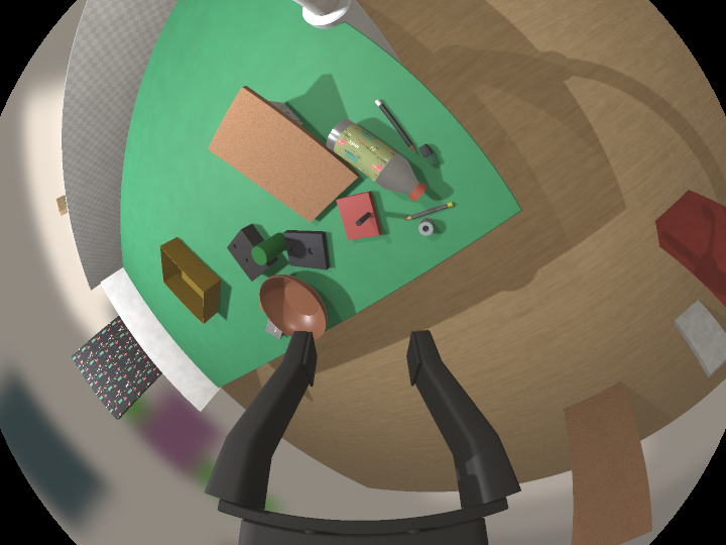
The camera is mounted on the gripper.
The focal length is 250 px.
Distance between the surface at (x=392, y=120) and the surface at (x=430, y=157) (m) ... 0.08
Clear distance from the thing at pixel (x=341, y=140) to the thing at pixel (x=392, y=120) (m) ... 0.02
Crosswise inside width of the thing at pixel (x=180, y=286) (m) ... 0.18
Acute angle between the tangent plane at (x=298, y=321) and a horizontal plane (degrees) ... 39
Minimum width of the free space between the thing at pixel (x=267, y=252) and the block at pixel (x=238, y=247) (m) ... 0.02
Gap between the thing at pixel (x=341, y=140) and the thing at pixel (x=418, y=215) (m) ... 0.03
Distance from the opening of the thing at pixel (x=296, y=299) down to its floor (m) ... 0.05
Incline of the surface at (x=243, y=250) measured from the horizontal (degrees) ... 0
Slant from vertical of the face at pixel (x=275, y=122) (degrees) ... 67
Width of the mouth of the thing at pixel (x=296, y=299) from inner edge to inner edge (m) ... 0.17
